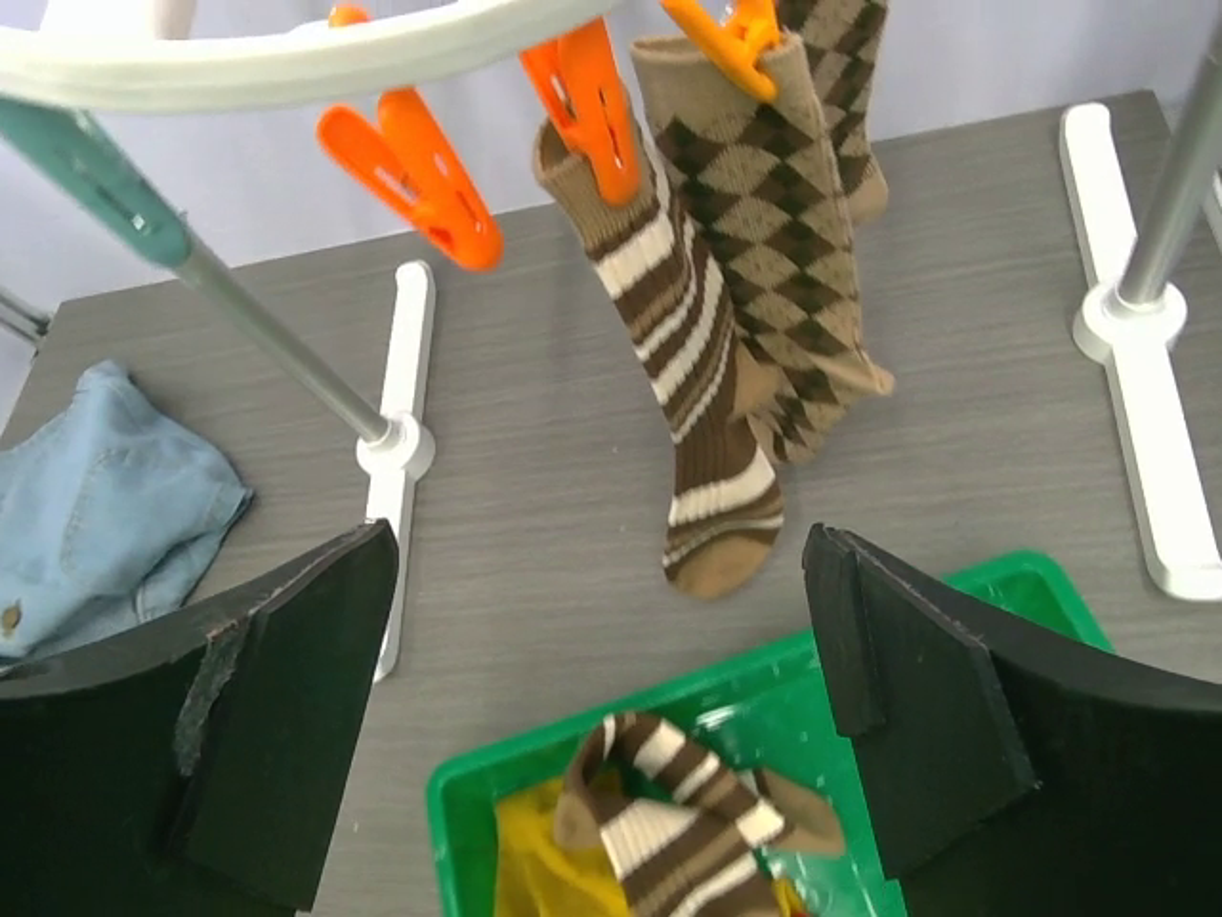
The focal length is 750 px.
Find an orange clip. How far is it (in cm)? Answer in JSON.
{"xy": [575, 65], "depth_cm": 19.0}
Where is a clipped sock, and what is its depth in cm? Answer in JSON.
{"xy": [753, 163], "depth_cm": 26.4}
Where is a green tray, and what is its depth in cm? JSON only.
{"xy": [757, 705], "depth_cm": 45.4}
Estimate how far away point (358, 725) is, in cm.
13.1
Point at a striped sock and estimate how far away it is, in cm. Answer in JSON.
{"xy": [659, 276], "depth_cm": 26.5}
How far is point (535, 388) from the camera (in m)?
0.609
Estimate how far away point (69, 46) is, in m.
0.163
